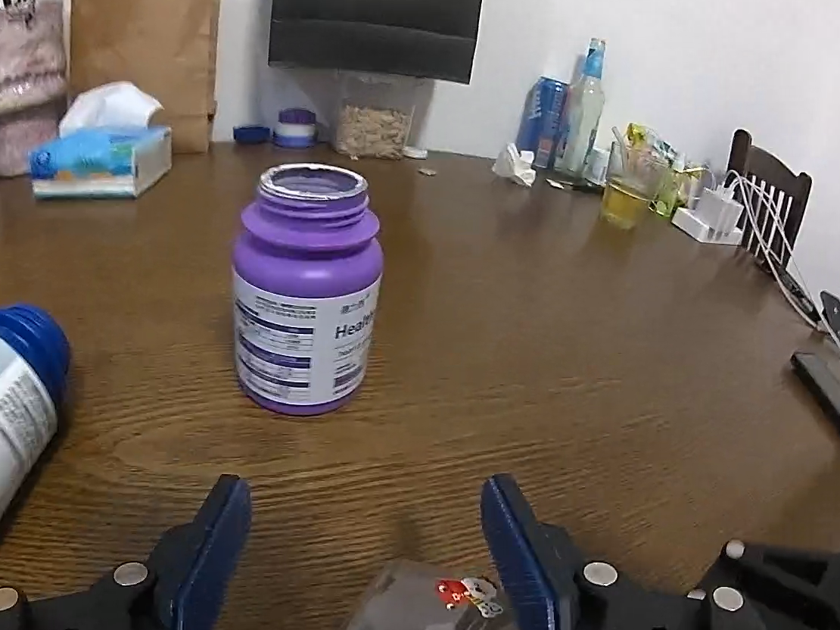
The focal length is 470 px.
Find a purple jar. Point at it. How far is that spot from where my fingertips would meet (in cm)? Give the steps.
Where the fingertips would meet: at (362, 485), depth ≈ 13.1 cm
Purple jar: at (306, 254), depth ≈ 16.4 cm
Ahead = object depth − fingertip depth = 16.4 − 13.1 = 3.3 cm
Right of the fingertips ≈ -2.0 cm
Down from the fingertips ≈ -7.4 cm
Straight-line distance = √(ahead² + right² + down²) = √(3.3² + (-2.0)² + (-7.4)²) = 8.3 cm
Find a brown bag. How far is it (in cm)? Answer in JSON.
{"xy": [141, 29], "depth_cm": 43.1}
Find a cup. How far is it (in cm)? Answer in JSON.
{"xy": [625, 210], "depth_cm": 52.7}
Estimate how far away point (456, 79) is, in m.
0.496
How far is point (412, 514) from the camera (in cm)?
17.6
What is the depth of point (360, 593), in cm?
14.8
